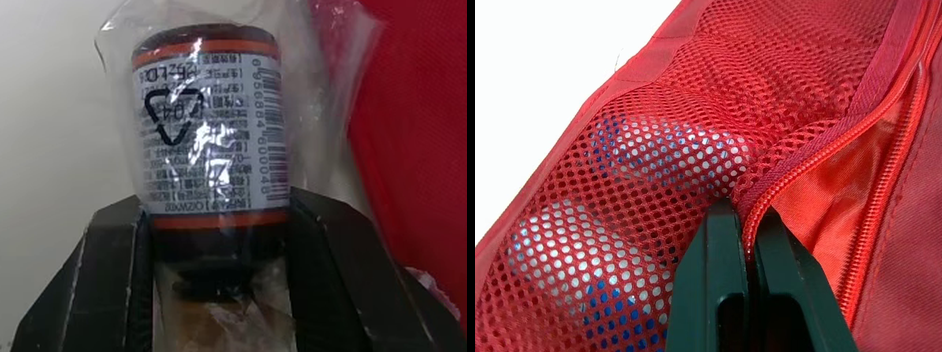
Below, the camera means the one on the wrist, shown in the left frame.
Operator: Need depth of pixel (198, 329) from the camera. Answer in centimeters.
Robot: around 8.9 centimeters
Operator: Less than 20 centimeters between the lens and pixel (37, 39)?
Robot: yes
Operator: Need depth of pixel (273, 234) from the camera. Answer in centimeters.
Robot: around 8.7 centimeters
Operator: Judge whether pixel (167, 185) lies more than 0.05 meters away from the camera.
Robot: yes
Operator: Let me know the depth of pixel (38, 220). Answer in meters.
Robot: around 0.109 meters
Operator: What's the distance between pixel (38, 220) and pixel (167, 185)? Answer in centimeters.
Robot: around 4.0 centimeters
